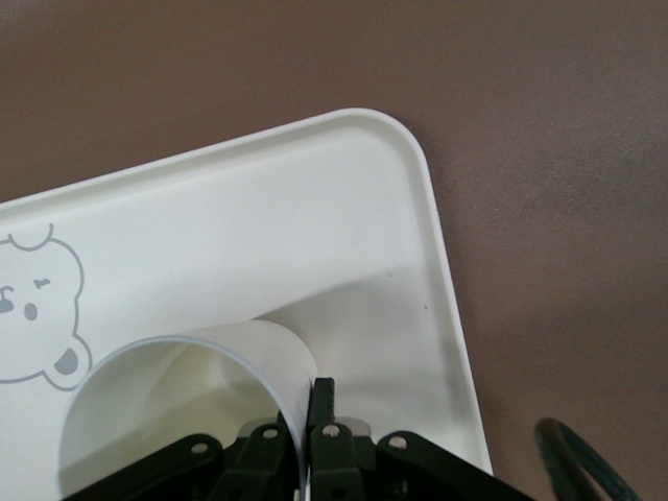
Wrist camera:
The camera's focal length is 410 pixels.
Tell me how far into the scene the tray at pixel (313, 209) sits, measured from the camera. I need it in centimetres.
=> ~19.1 cm
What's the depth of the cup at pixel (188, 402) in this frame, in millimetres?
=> ~181 mm
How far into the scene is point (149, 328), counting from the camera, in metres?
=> ~0.206 m
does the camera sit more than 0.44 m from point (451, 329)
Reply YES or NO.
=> NO
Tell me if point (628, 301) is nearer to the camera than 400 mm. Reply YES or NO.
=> YES
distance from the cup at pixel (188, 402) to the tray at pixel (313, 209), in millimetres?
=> ~105 mm
